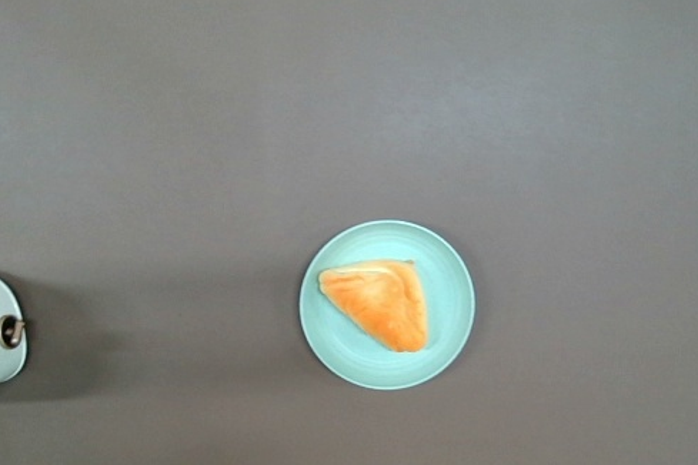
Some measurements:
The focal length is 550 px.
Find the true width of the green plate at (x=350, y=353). Roughly 201 mm
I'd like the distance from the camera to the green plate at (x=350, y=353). Roughly 655 mm
